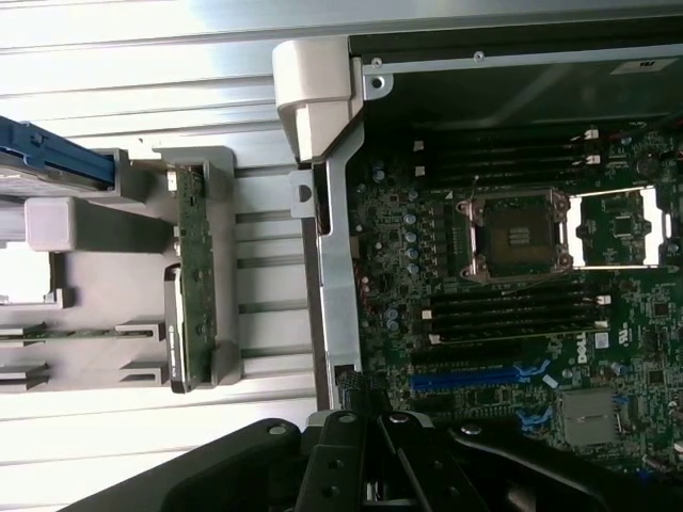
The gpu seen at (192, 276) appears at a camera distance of 30.2 cm.
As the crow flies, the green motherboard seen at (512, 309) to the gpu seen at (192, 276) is 25.8 cm.
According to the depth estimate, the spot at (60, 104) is 36.7 cm from the camera.
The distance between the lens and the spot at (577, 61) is 20.5 cm.
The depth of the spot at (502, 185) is 35.2 cm.
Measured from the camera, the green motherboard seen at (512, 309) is 35.2 cm away.
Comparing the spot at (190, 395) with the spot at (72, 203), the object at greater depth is the spot at (190, 395).
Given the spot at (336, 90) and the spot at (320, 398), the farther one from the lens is the spot at (320, 398).
